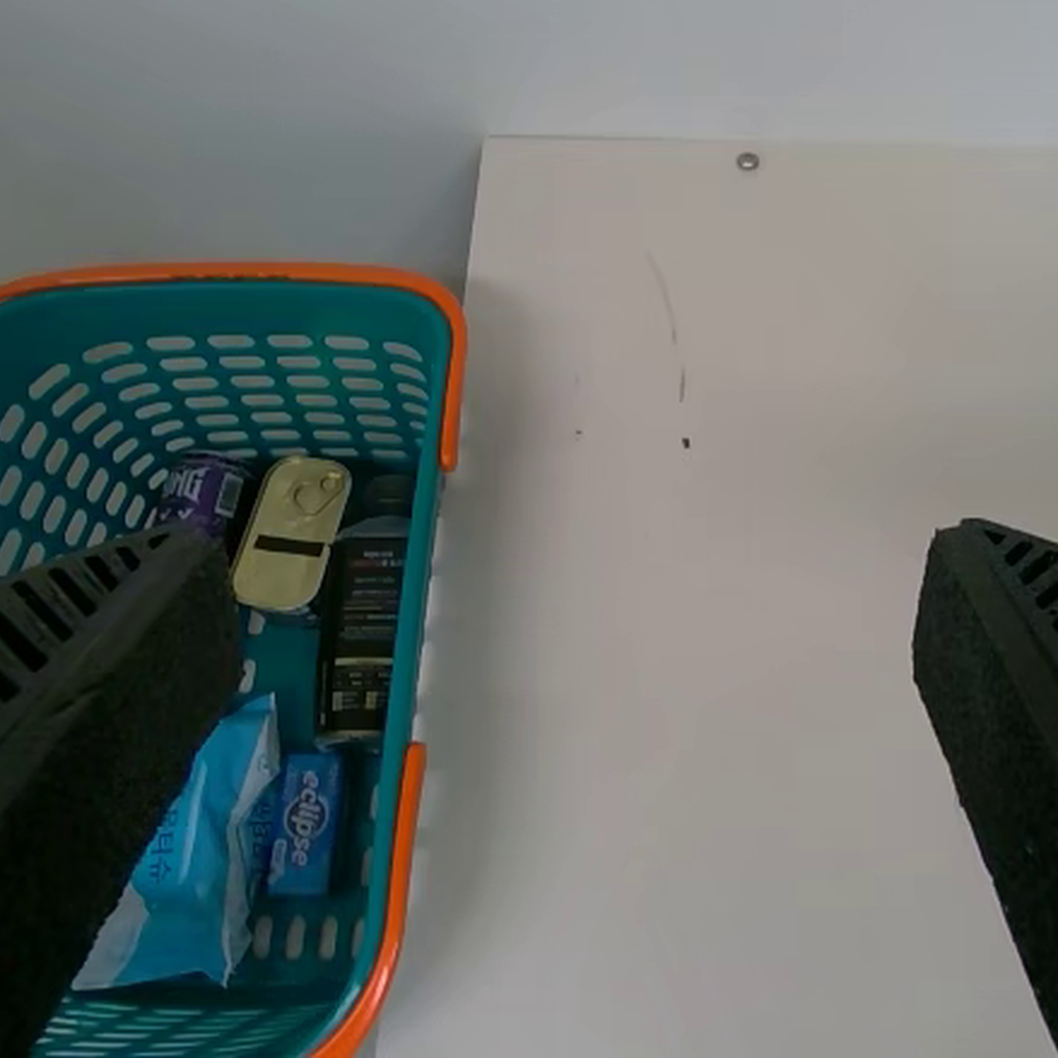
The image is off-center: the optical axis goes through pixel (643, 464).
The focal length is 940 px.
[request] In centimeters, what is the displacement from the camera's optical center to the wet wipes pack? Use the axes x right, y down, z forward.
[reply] (-23.8, 20.9, 48.6)
